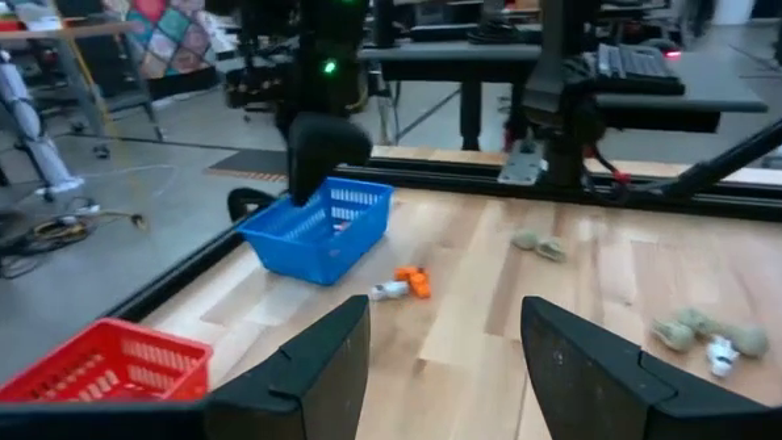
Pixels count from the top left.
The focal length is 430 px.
[request] The red basket near column 122, row 361, left of the hand or right of it?
[reply] left
[request] Give the depth of the red basket near column 122, row 361 relative to the camera. In centimetres, please.
[reply] 32.8
[request] To get the red basket near column 122, row 361 straight ahead of the gripper, up or down in its camera view?
[reply] down
